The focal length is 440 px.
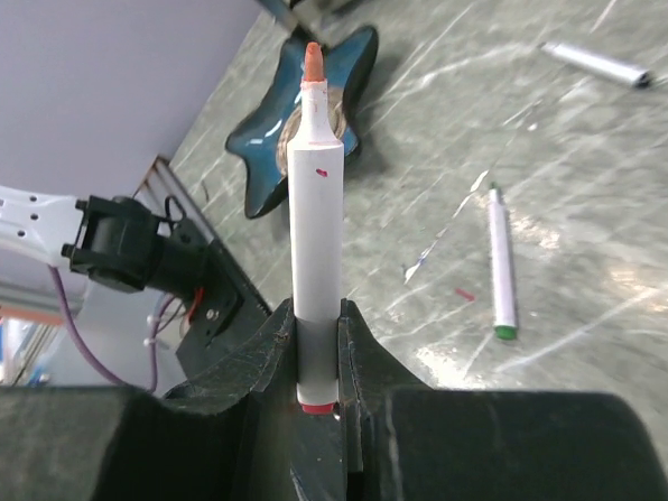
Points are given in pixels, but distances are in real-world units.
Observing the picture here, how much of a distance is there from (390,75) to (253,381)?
410mm

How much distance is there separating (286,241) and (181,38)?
0.410m

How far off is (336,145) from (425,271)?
251 millimetres

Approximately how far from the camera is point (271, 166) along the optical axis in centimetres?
49.4

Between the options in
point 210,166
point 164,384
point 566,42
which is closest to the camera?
point 566,42

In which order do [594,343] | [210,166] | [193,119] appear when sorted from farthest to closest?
[193,119]
[210,166]
[594,343]

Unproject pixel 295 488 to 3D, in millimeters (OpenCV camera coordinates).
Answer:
(-30, 187, 342)

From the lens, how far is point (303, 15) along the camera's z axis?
52.4cm

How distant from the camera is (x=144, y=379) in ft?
1.803

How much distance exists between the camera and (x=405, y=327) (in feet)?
1.091

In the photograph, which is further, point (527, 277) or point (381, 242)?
point (381, 242)

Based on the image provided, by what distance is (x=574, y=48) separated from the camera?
31.5 centimetres

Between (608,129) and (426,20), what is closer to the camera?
(608,129)

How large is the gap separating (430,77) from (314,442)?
329 millimetres

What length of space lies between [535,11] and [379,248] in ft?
0.738

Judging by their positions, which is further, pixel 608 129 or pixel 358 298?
pixel 358 298

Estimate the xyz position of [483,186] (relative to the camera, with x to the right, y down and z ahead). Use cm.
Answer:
(11.2, -4.8, 32.8)

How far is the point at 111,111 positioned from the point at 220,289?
0.368m

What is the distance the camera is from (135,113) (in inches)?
26.73

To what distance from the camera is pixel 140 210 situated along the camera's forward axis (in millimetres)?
452

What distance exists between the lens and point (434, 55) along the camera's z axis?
0.404m

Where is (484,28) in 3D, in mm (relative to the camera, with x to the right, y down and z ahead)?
(129, -189, 375)

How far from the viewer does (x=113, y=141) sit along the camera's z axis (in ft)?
2.244
